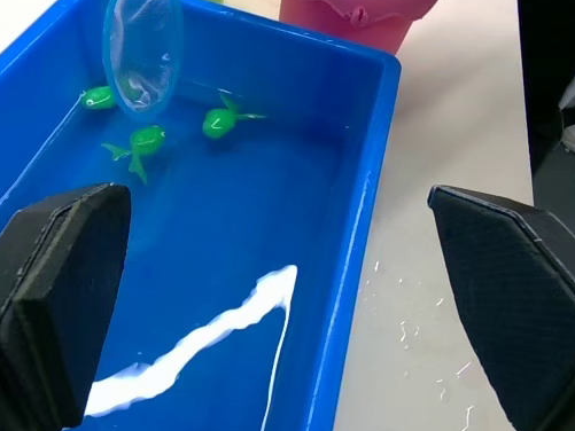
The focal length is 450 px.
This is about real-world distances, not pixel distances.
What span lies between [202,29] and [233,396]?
20.9 cm

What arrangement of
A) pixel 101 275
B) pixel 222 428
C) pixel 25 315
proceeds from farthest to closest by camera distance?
pixel 222 428 → pixel 101 275 → pixel 25 315

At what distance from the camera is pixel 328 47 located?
273mm

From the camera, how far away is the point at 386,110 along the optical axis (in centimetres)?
25.1

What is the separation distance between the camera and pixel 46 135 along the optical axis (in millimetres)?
254

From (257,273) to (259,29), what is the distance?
0.477ft

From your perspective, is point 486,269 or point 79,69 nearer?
point 486,269

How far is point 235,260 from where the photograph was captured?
0.243m

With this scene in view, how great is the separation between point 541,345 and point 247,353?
167 millimetres

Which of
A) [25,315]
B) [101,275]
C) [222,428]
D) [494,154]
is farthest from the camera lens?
[494,154]

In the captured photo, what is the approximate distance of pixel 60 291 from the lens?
0.059 m

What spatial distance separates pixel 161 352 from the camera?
0.208 metres

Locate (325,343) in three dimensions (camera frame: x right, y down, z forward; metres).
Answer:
(0.014, 0.047, 0.167)

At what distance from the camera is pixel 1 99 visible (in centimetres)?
21.0

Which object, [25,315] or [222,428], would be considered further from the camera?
[222,428]

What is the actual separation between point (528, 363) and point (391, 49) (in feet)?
0.856

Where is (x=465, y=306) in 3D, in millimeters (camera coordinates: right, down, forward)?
(34, 18, 89)

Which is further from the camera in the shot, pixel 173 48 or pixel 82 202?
pixel 173 48

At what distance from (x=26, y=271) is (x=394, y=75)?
0.250 metres

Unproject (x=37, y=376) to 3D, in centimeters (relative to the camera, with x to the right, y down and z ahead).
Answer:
(-3.5, 2.2, 5.9)

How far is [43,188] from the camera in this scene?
24.3 centimetres

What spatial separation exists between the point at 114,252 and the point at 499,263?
0.227 ft

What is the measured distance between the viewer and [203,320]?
22.1 cm
